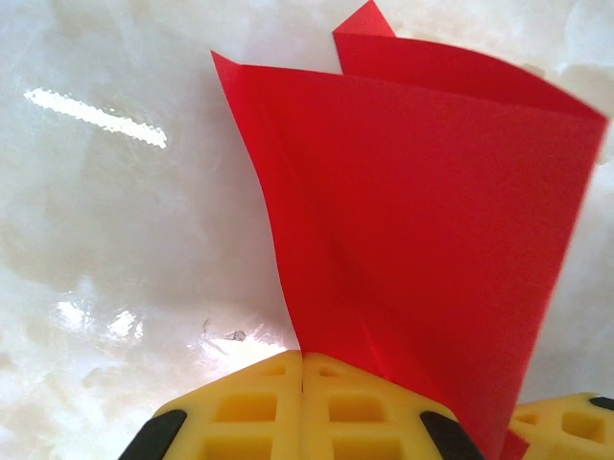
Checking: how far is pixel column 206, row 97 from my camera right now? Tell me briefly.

Around 99 mm.

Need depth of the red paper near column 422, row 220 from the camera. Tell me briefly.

Roughly 84 mm from the viewpoint.

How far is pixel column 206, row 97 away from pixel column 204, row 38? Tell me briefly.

About 14 mm apart.

